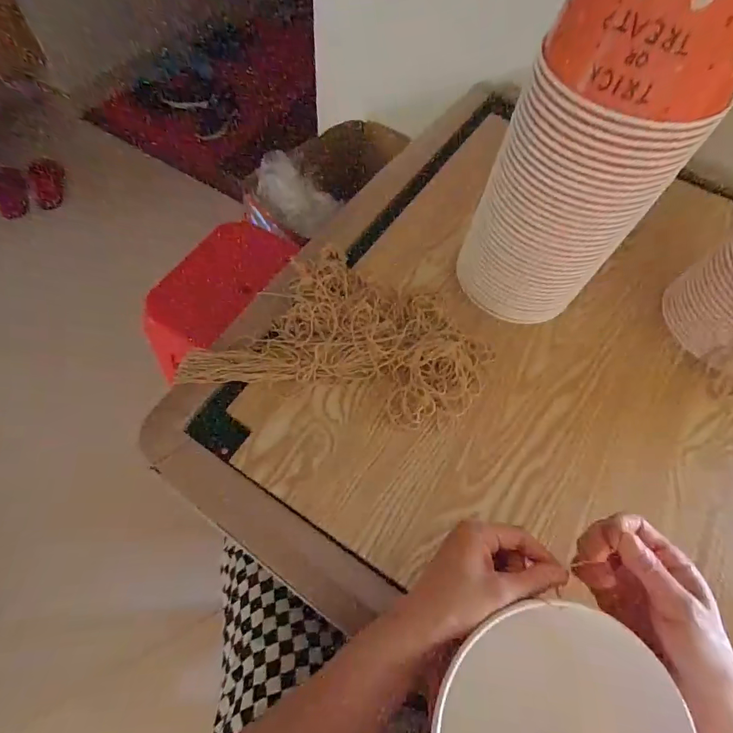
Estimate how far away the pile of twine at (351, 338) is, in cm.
51.2
